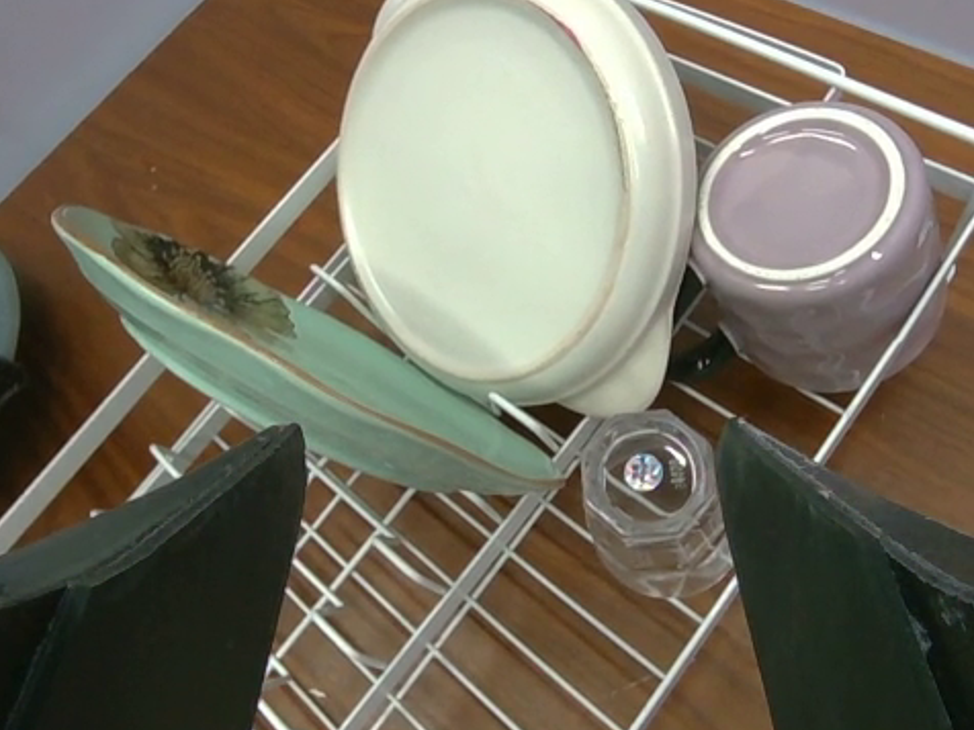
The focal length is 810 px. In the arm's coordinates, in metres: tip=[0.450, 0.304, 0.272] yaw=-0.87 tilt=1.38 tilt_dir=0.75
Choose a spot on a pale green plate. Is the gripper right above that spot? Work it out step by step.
Pale green plate: at (260, 352)
Where the gripper would land: (651, 636)
Offset right in the image: about -0.071 m
Offset up in the image: about 0.039 m
Image right, in the arm's axes = (cos(yaw), sin(yaw)) = (cos(-0.87), sin(-0.87)) = (0.645, -0.764)
Image up, in the arm's axes = (-sin(yaw), cos(yaw)) = (0.764, 0.645)
Move = offset right * image right + offset up * image up = -0.071 * (0.645, -0.764) + 0.039 * (0.764, 0.645) = (-0.016, 0.079) m
New position = tip + move = (0.450, 0.304) + (-0.016, 0.079) = (0.434, 0.383) m
Distance to move = sqrt((-0.016)^2 + 0.079^2) = 0.081 m
Lined up (within 0.02 m)? 0.081 >= 0.02, so no
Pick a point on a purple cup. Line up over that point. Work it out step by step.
Purple cup: at (815, 250)
Where the gripper would land: (651, 636)
Offset right in the image: about 0.078 m
Offset up in the image: about 0.102 m
Image right, in the arm's axes = (cos(yaw), sin(yaw)) = (cos(-0.87), sin(-0.87)) = (0.645, -0.764)
Image up, in the arm's axes = (-sin(yaw), cos(yaw)) = (0.764, 0.645)
Move = offset right * image right + offset up * image up = 0.078 * (0.645, -0.764) + 0.102 * (0.764, 0.645) = (0.128, 0.006) m
New position = tip + move = (0.450, 0.304) + (0.128, 0.006) = (0.578, 0.310) m
Distance to move = sqrt(0.128^2 + 0.006^2) = 0.128 m
Lined up already (within 0.02 m)? 0.128 >= 0.02, so no
